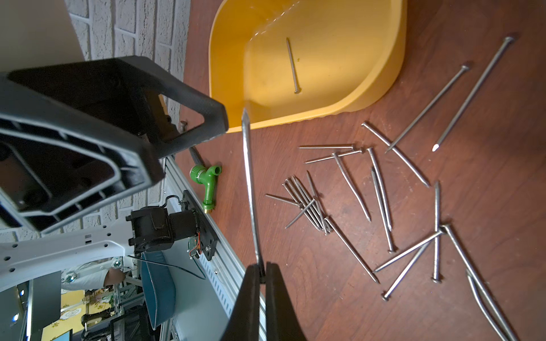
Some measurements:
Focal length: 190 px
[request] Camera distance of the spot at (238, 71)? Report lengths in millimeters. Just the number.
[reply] 304
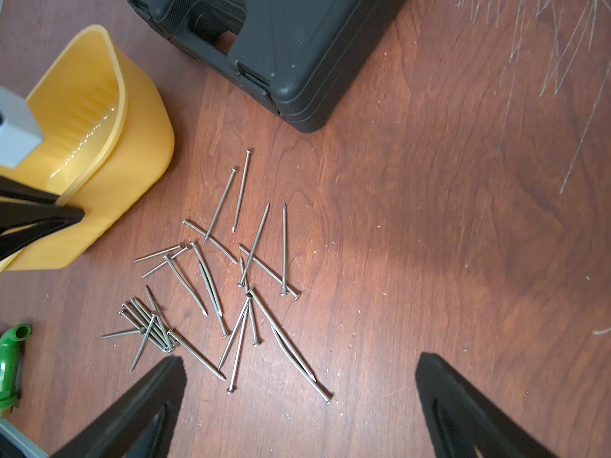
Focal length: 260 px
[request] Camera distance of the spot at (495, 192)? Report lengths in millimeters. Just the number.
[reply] 176
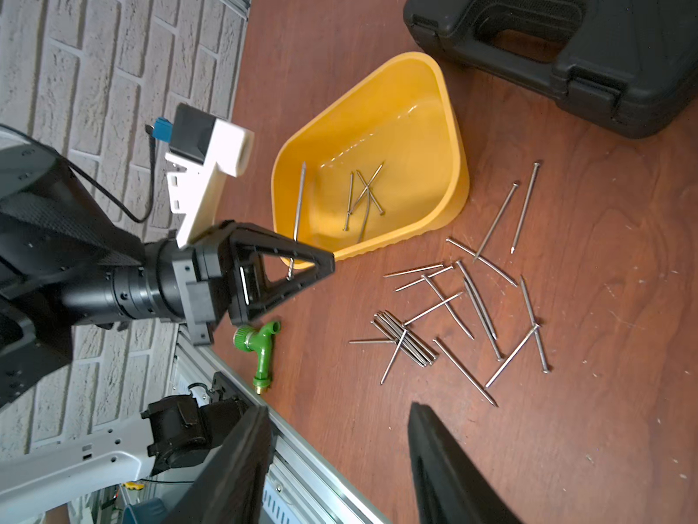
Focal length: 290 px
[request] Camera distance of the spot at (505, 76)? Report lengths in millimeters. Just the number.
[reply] 235
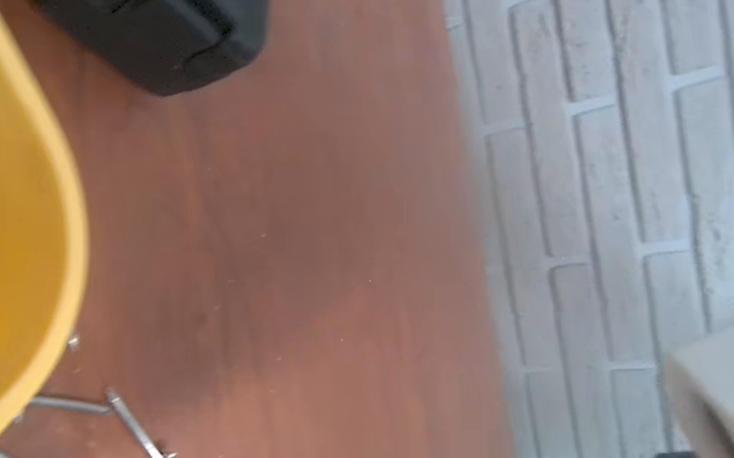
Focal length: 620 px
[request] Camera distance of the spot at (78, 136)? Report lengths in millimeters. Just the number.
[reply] 237
